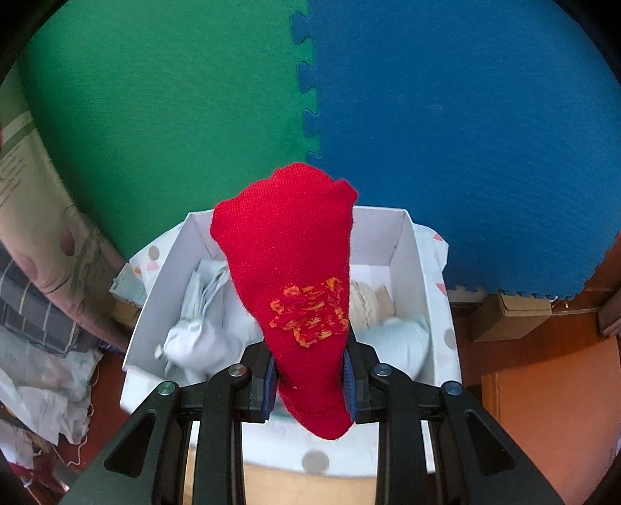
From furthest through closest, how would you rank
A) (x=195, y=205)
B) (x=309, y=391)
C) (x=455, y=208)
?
(x=195, y=205)
(x=455, y=208)
(x=309, y=391)

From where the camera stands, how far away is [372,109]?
10.51 inches

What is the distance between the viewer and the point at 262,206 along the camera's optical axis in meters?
0.065

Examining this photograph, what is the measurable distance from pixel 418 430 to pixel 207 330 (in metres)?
0.190

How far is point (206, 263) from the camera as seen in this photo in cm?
28.0

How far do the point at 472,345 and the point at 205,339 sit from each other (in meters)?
0.799

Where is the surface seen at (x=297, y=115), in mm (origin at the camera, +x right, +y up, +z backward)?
(-17, 205, -291)

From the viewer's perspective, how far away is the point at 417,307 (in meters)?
0.204

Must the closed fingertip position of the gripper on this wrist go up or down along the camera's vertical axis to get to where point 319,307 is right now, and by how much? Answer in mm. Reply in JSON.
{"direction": "up", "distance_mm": 22}

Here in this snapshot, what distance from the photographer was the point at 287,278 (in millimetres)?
69

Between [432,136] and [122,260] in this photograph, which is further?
[122,260]

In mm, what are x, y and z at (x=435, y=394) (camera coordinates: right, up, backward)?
(41, -43, -61)

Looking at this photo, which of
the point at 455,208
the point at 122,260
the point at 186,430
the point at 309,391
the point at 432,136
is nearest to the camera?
the point at 186,430

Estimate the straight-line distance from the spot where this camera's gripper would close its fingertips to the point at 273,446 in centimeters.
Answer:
17.8

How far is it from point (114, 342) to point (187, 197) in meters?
0.463

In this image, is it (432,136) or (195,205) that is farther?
(195,205)

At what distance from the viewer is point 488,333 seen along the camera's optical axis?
572 mm

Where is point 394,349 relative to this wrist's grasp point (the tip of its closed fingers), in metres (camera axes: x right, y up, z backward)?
(0.058, -0.024, -0.023)

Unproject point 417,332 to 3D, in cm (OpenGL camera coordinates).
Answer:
(8.1, -5.3, -16.2)

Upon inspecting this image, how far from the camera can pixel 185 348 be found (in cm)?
18.1

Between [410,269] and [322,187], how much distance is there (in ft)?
0.656

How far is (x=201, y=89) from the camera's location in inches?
10.10

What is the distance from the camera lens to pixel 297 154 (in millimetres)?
343

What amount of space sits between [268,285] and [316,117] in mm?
303

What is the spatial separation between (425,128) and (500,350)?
2.539ft

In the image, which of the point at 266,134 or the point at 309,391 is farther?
the point at 266,134

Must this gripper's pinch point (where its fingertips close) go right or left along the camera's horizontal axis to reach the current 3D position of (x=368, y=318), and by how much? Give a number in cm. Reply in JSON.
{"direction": "right", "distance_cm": 5.5}
